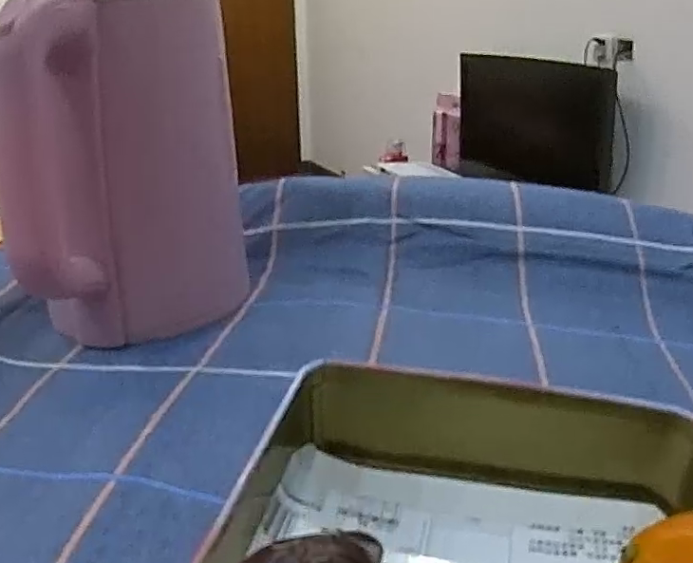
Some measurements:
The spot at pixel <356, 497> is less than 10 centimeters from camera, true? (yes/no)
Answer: no
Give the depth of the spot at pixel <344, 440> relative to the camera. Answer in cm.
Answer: 22.3 centimeters
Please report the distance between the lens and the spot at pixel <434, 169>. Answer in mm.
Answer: 2288 millimeters
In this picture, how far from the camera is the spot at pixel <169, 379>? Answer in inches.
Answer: 11.2 inches
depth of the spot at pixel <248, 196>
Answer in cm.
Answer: 46.3 centimeters
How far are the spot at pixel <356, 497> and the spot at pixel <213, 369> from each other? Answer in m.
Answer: 0.121 meters
